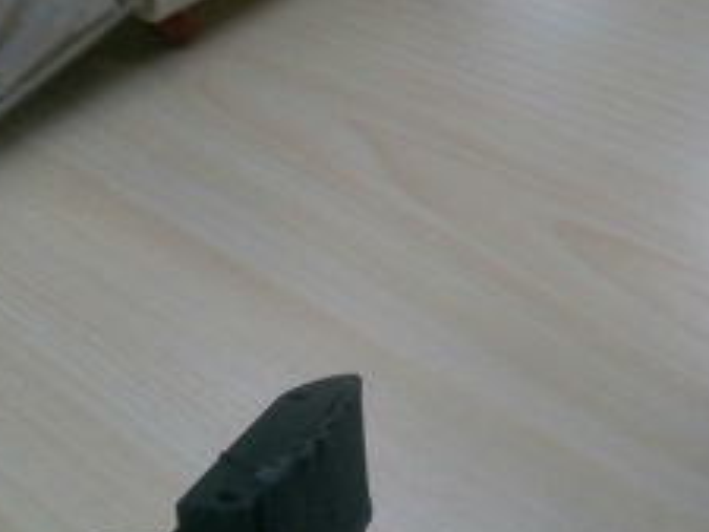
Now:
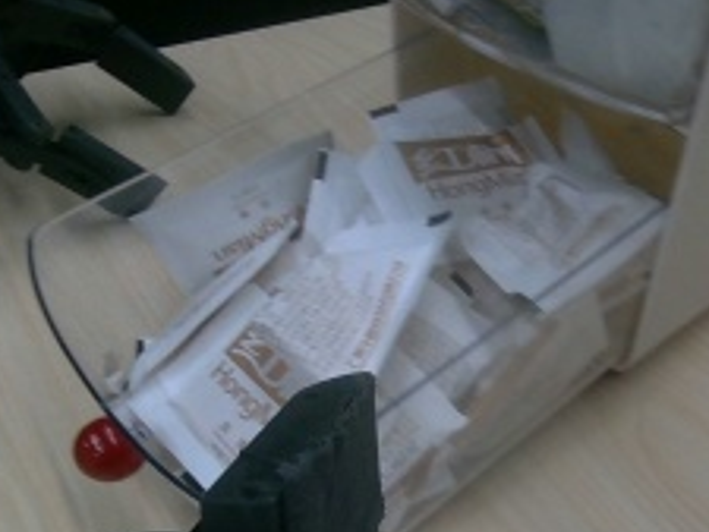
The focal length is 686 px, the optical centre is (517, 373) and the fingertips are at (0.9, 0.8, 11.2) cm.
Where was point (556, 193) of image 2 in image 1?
out of view
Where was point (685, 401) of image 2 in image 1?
[263, 56]
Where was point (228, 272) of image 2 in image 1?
out of view
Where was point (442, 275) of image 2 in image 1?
out of view
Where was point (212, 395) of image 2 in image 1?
out of view
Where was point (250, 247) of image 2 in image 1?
out of view
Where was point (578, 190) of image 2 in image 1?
out of view
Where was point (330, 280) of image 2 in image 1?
out of view
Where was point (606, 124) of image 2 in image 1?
out of view
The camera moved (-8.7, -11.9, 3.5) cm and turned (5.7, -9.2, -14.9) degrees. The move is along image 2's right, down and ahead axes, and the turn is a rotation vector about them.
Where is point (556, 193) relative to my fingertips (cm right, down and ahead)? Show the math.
Same point in image 1: out of view, so can't triangulate
Estimated depth ≈ 20.3 cm
Right of the camera = (x - centre x) · depth / focal length = (556 - 517) · 20.3 / 686 = 1.2 cm
Down from the camera = (y - centre y) · depth / focal length = (193 - 373) · 20.3 / 686 = -5.3 cm
From the fingertips = (right, down, depth) - fingertips = (1.2, -5.3, 20.3) - (0.9, 0.8, 11.2) = (0.3, -6.1, 9.1) cm
Would closing now pinch that exact spot? no
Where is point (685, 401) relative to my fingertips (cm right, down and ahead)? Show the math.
Same point in image 1: (263, 56)
Lens distortion: small
Without the rotation = (263, 56) rotated by (-5.7, 9.2, 14.9) degrees = (462, 108)
Parallax in y = 108 - 401 = -293 px
Pixels from centre = 108 - 373 = -265 px
Depth = (focal length · move down - pixels from centre · move ahead) / parallax = (686 · (-11.9) - (-265) · 3.5) / (-293) = (-8163.4 - (-927.5)) / (-293) = -7235.9 / (-293) = 24.7 cm
Right of the camera = (x - centre x) · depth / focal length = (685 - 517) · 24.7 / 686 = 6.0 cm
Down from the camera = (y - centre y) · depth / focal length = (401 - 373) · 24.7 / 686 = 1.0 cm
From the fingertips = (right, down, depth) - fingertips = (6.0, 1.0, 24.7) - (0.9, 0.8, 11.2) = (5.1, 0.2, 13.5) cm
Would closing now pinch that exact spot? no
